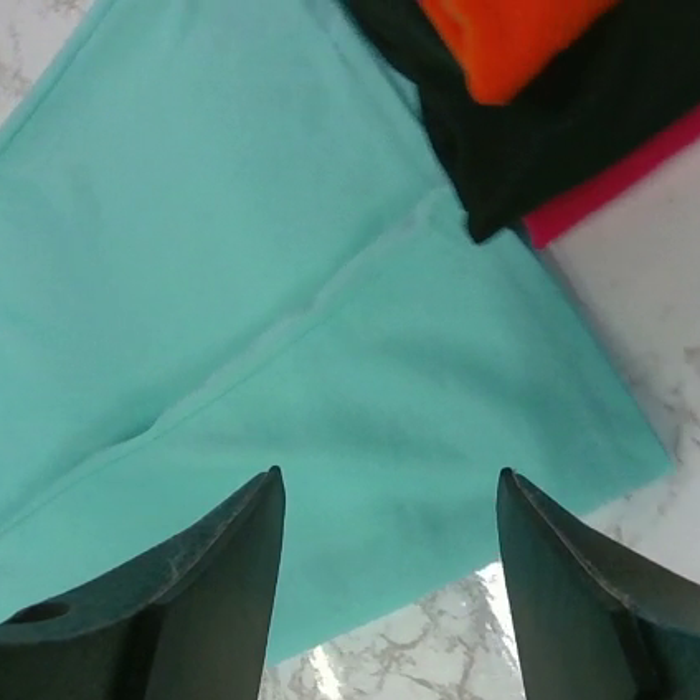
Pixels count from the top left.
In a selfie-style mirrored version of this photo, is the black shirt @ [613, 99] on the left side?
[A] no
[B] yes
[B] yes
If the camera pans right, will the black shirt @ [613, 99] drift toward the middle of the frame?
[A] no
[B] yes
[B] yes
